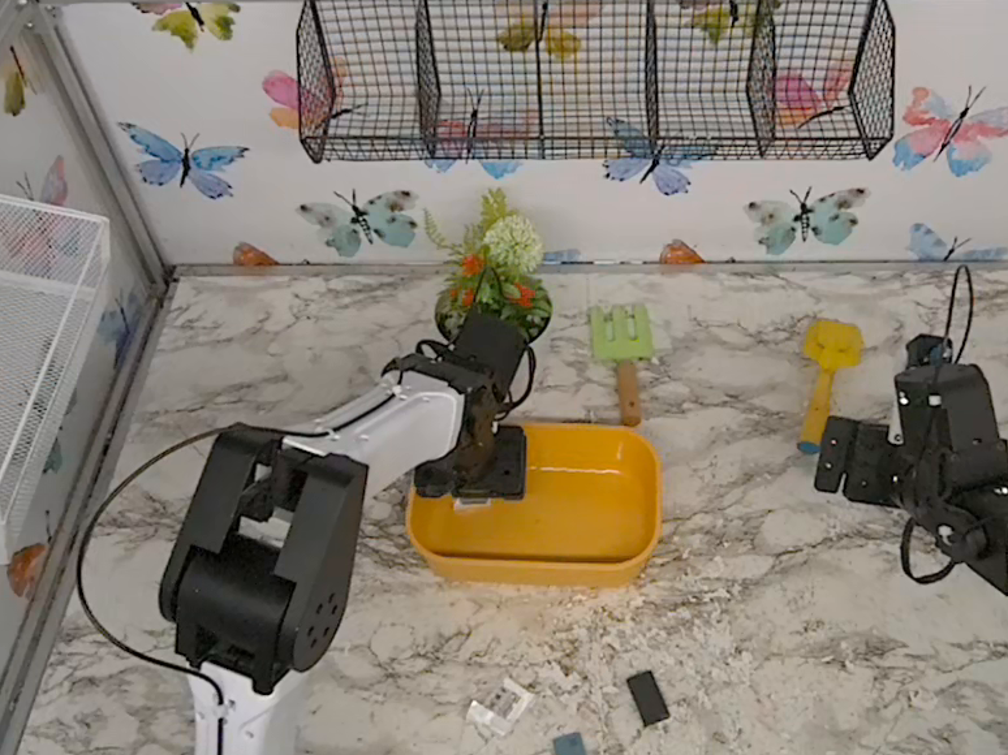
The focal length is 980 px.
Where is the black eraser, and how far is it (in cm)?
(642, 685), 89.7 cm
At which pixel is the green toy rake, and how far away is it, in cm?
(621, 335), 117.1 cm
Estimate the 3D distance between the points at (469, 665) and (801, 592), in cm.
32.8
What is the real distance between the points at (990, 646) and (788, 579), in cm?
19.4
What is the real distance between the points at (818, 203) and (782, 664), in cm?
57.2
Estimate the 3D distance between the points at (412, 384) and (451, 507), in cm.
30.0
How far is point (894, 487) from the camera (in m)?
0.787
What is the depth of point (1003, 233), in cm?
123.9
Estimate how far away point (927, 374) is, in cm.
72.7
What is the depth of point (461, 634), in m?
0.931
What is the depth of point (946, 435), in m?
0.699
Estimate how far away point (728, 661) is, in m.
0.914
